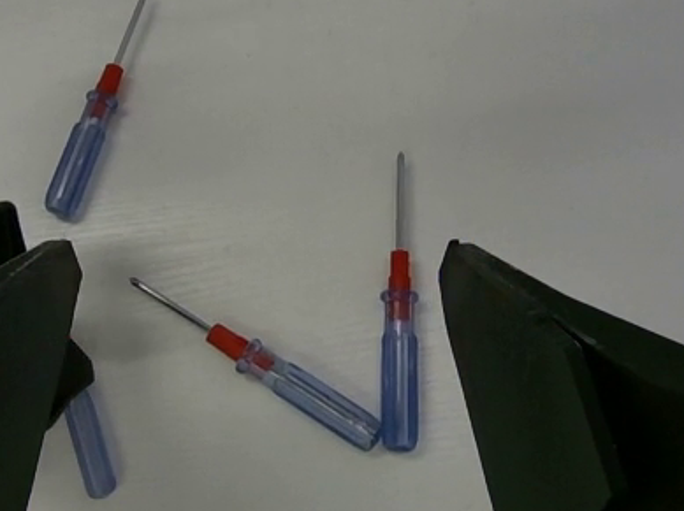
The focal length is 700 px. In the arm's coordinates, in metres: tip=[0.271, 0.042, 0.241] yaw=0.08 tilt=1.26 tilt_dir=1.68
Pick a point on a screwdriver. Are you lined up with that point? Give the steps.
Screwdriver: pixel (285, 378)
Where the gripper would land, going straight down: (302, 374)
Gap right in the picture ≈ -0.009 m
Gap up in the picture ≈ -0.002 m
Picture right, in the arm's axes = (cos(yaw), sin(yaw)) = (cos(0.08), sin(0.08)) = (0.997, 0.080)
Picture up, in the arm's axes = (-sin(yaw), cos(yaw)) = (-0.080, 0.997)
Move = gap right × picture right + gap up × picture up = -0.009 × (0.997, 0.080) + (-0.002) × (-0.080, 0.997) = (-0.009, -0.003) m
Goal = tip + move = (0.271, 0.042) + (-0.009, -0.003) = (0.262, 0.039) m
Length of the move = √((-0.009)² + (-0.003)²) = 0.009 m
Lined up (within 0.02 m)? 0.009 < 0.02, so yes
